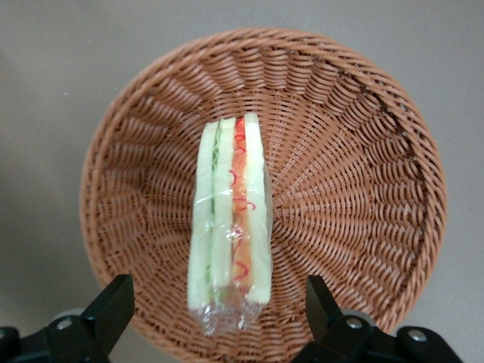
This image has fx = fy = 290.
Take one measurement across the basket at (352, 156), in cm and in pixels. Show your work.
Actual span ≈ 28.9 cm
Edges: (85, 246), (434, 143)
Span in pixels = √((434 − 85)² + (246 − 143)²) = 364 px
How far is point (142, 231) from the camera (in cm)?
28.2
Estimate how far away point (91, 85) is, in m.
0.273
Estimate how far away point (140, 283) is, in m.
0.268
